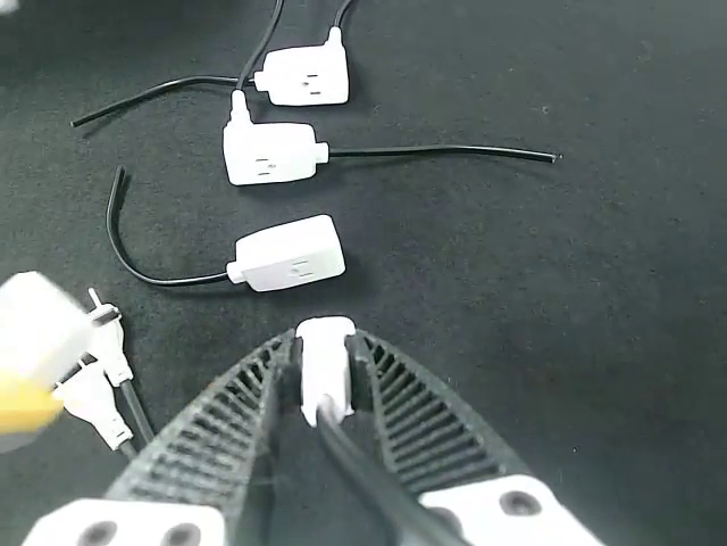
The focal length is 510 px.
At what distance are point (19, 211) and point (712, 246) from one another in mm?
363

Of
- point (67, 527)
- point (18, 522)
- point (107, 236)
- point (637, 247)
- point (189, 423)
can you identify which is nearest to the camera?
point (67, 527)

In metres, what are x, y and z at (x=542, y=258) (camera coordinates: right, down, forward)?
(0.091, -0.003, 0.253)

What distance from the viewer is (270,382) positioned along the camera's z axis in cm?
10.8

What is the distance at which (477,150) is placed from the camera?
0.283 metres

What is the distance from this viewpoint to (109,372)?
0.773ft

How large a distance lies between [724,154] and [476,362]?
176 mm

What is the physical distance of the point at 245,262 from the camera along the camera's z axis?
0.797ft

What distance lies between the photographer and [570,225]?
10.23 inches

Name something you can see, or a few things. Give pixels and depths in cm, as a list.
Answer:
- white corded plug (324,377): 12.0 cm

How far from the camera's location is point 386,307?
248 mm

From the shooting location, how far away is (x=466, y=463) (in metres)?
0.085

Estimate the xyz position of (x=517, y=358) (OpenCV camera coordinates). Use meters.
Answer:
(0.072, 0.042, 0.232)

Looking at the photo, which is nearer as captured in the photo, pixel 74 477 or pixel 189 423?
pixel 189 423

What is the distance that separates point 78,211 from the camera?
28.7 centimetres

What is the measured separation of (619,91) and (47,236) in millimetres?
329

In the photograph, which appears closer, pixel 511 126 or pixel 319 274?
pixel 319 274
